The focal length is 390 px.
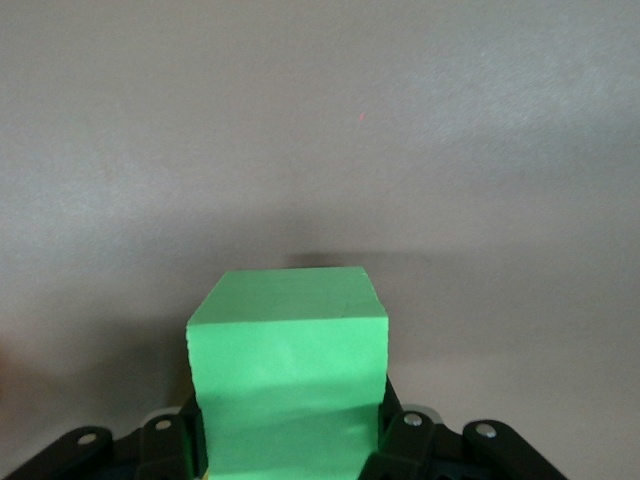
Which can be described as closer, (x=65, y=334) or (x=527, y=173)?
(x=527, y=173)

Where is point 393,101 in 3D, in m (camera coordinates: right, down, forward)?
(0.035, -0.069, 0.189)

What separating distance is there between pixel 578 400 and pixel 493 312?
0.234ft

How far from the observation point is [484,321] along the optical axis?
20.7 cm

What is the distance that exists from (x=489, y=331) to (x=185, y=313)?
0.166 metres

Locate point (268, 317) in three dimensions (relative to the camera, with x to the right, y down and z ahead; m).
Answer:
(-0.016, 0.023, 0.116)

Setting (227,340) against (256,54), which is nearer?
(227,340)

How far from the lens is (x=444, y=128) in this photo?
7.50 inches

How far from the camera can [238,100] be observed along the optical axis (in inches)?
7.61

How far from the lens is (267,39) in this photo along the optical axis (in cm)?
18.7

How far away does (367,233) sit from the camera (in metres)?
0.201

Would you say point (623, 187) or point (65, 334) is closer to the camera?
point (623, 187)

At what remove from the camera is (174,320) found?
0.215 m

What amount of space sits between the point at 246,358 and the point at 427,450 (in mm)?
56

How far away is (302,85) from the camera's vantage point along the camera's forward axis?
19.0 cm

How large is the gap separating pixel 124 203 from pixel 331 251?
11.3 centimetres

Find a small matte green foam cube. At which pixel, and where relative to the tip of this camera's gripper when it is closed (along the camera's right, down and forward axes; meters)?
(290,386), offset (0.001, -0.015, -0.045)

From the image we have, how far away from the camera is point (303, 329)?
11.4cm
